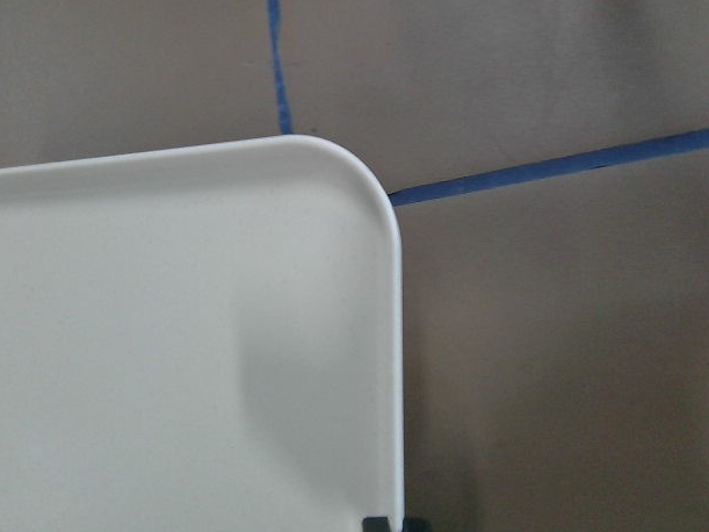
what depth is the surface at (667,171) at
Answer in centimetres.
28.8 cm.
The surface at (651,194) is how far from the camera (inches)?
11.5 in.
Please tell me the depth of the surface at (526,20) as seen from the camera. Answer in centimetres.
31.8 cm.
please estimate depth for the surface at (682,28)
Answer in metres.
0.288 m.
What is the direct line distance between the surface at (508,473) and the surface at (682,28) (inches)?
10.4 in.
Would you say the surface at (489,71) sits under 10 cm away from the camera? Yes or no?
No.
